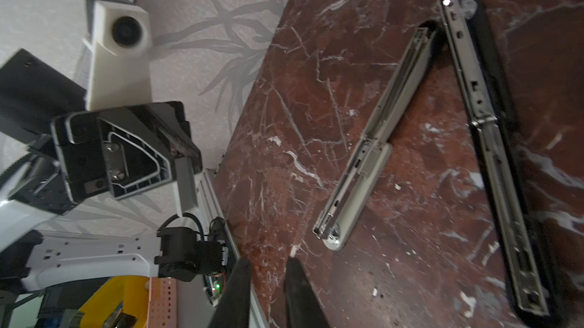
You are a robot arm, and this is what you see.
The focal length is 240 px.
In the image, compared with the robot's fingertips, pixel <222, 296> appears lower.
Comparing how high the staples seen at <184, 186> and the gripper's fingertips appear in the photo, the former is higher.
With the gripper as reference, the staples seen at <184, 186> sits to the left.
